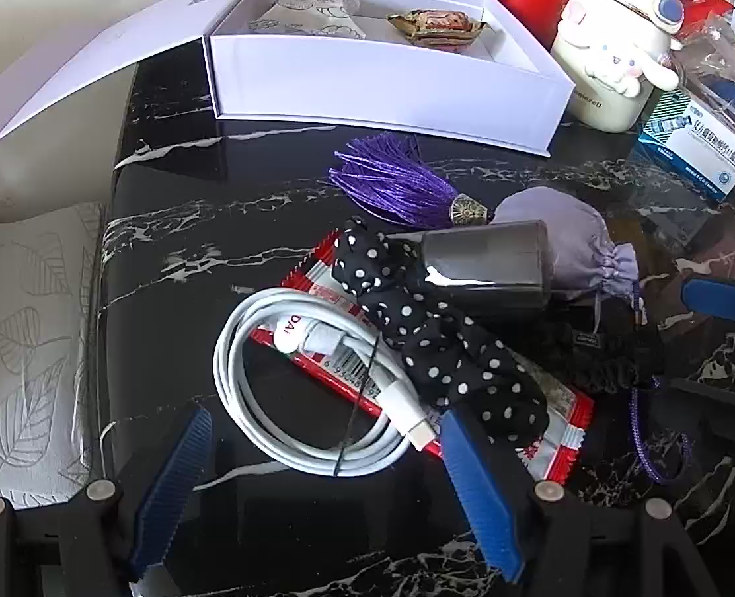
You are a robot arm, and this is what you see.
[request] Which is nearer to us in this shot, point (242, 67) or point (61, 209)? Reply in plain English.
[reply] That would be point (242, 67).
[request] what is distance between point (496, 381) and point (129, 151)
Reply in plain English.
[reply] Estimated: 238 millimetres.
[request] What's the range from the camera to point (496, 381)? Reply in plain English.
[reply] Approximately 124 millimetres.
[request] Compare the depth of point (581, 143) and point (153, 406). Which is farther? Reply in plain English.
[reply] point (581, 143)
